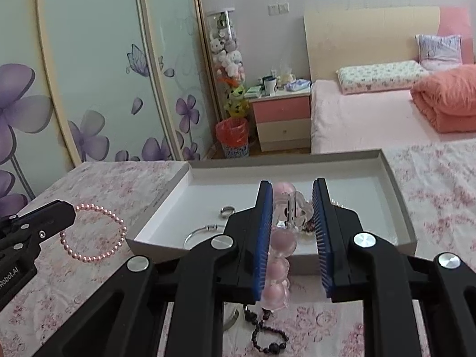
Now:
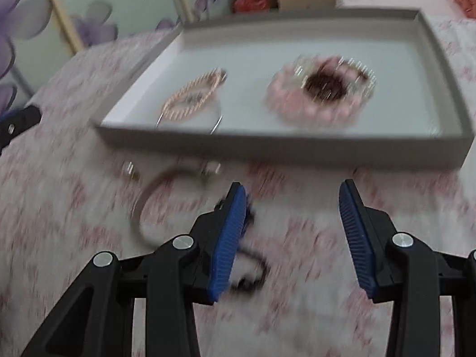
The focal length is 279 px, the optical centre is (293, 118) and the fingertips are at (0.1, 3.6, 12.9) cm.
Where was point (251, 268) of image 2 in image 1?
[276, 339]
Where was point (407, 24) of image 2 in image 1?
[372, 161]
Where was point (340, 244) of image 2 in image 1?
[334, 319]
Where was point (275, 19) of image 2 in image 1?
[265, 162]
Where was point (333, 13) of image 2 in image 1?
[311, 158]
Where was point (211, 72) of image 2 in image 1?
[221, 207]
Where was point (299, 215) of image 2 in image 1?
[304, 305]
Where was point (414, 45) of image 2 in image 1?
[377, 178]
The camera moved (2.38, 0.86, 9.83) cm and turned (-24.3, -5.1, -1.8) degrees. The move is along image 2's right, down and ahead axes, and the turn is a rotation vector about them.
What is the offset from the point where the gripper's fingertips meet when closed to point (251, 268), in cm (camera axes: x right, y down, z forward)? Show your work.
In image 1: (276, 339)
Lens distortion: too large to triangulate
Depth ≈ 14.5 cm
Right of the camera ≈ -2.4 cm
Down from the camera ≈ 8.8 cm
From the fingertips = (right, down, depth) - fingertips = (-2.4, 8.8, 14.5) - (0.1, 3.6, 12.9) = (-2.5, 5.2, 1.6) cm
If I closed now, would that point be between the fingertips? no
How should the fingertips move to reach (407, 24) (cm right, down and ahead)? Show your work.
In image 1: (372, 161)
Lens distortion: too large to triangulate
Depth ≈ 30.1 cm
Right of the camera ≈ 13.7 cm
Down from the camera ≈ -11.2 cm
From the fingertips = (right, down, depth) - fingertips = (13.7, -11.2, 30.1) - (0.1, 3.6, 12.9) = (13.6, -14.8, 17.2) cm
If I closed now, would that point be between the fingertips? no
